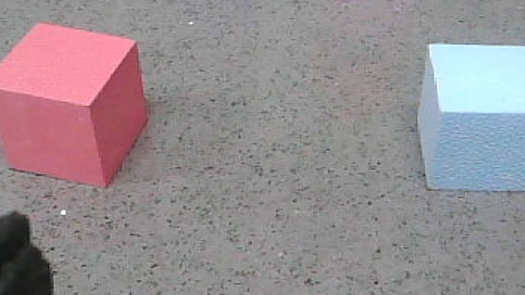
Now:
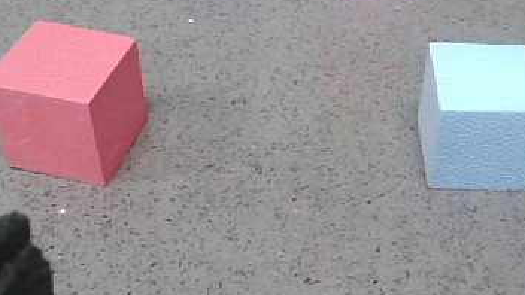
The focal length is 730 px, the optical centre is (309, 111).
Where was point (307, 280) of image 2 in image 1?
[308, 281]
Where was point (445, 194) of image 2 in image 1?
[445, 195]
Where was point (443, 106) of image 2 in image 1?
[443, 107]
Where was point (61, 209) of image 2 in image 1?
[62, 210]
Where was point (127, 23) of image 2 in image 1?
[127, 25]
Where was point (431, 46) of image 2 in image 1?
[431, 48]
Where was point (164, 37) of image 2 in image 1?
[164, 39]
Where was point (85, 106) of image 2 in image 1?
[86, 108]
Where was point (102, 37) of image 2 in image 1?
[102, 40]
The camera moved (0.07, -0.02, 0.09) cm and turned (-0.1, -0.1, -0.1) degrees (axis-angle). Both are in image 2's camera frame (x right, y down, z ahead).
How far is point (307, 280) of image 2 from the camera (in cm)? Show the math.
Same point in image 1: (308, 281)
Lens distortion: small
Without the rotation = (308, 281) rotated by (0.1, 0.1, 0.1) degrees = (309, 280)
Parallax in x = 309 - 307 = 2 px, too small to triangulate
Estimated depth ≈ 36.1 cm
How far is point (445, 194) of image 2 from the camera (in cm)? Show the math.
Same point in image 1: (445, 195)
Lens distortion: small
Without the rotation = (445, 195) rotated by (0.1, 0.1, 0.1) degrees = (446, 194)
Parallax in x = 446 - 445 = 1 px, too small to triangulate
Estimated depth ≈ 40.7 cm
